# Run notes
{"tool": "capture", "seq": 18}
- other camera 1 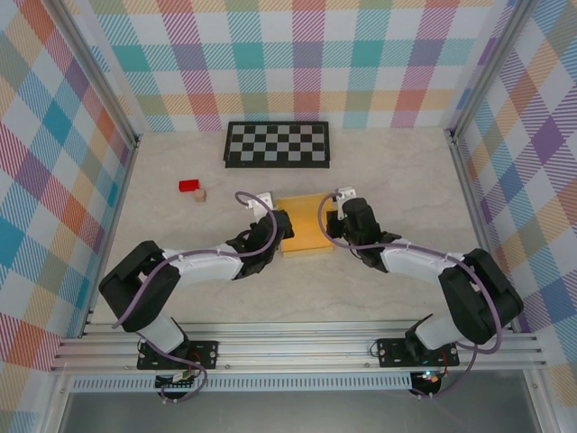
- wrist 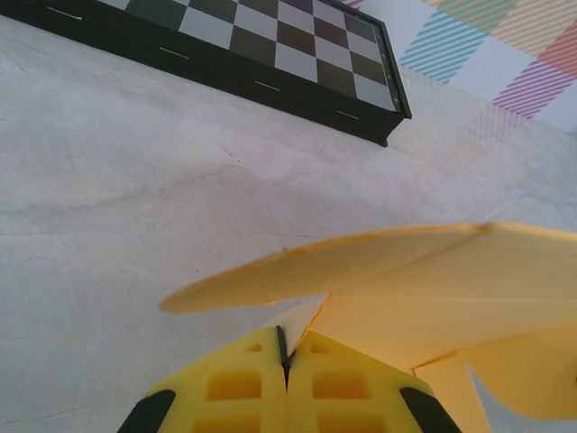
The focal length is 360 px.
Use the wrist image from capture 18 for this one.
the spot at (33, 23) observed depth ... 0.266 metres
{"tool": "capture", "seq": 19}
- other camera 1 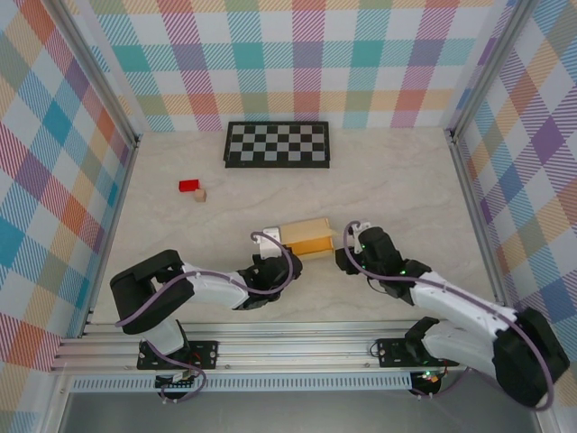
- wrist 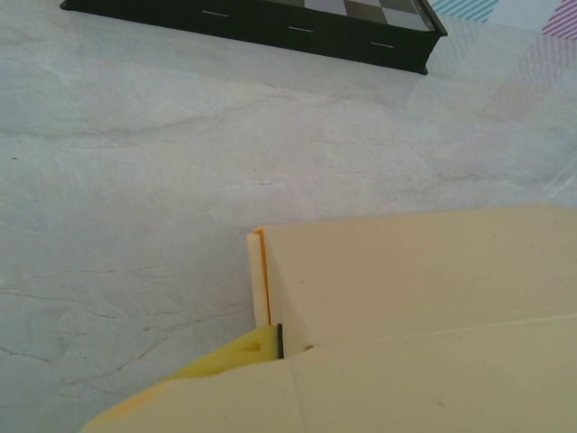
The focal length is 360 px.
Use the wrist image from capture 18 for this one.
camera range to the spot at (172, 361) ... 0.183 metres
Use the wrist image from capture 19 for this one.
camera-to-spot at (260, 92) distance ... 0.291 metres
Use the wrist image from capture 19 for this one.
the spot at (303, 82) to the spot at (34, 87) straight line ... 0.205 metres
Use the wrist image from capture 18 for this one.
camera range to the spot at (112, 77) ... 0.273 metres
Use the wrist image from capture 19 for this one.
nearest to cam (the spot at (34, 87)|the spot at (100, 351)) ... the spot at (100, 351)
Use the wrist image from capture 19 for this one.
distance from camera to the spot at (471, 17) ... 0.496 metres
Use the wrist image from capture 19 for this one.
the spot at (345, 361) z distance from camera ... 0.072 metres
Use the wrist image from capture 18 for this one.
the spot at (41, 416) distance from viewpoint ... 0.152 metres
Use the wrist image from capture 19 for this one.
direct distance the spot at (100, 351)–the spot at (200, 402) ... 0.110 metres
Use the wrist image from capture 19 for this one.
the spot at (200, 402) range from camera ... 0.062 metres
